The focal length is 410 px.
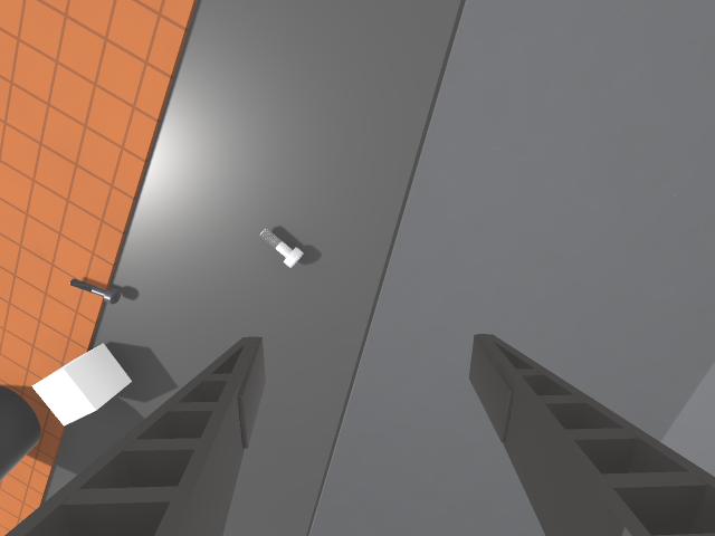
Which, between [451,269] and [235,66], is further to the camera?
[451,269]

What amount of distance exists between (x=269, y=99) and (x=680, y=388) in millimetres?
1002

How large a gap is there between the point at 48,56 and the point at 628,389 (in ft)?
3.424

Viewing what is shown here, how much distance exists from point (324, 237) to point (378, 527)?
116.1 centimetres

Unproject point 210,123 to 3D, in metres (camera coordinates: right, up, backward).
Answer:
(-0.080, 0.079, -0.225)

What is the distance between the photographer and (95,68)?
0.225 meters

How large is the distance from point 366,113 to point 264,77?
56 millimetres

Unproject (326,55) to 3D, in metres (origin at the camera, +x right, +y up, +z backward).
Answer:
(-0.015, 0.104, -0.202)

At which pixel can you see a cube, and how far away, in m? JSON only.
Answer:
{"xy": [83, 384], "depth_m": 0.264}

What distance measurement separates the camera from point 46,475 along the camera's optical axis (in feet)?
1.144

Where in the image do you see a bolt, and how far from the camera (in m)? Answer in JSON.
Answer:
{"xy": [283, 248], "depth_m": 0.231}

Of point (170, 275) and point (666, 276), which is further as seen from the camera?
point (666, 276)

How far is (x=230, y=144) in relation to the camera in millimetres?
227

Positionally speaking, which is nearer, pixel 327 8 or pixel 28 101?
pixel 327 8

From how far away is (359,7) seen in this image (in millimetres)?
193

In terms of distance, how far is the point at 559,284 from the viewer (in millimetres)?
825

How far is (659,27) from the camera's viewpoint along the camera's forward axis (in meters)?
0.663

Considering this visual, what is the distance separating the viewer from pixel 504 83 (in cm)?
73.1

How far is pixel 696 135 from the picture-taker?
0.700 m
